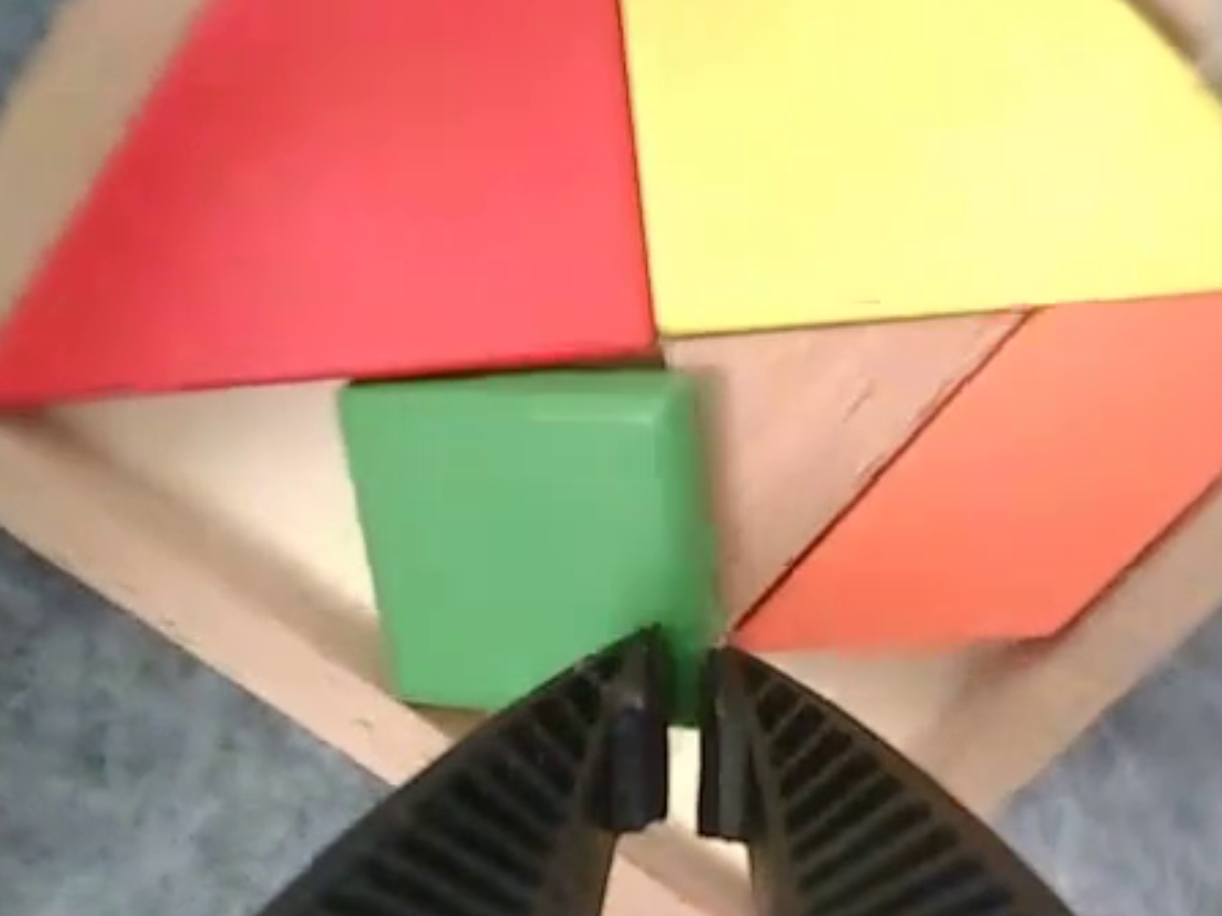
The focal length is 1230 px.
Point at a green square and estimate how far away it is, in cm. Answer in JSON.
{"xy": [518, 534], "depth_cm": 11.8}
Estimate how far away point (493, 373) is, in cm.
11.9
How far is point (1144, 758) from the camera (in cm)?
14.4
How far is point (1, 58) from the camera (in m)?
0.117
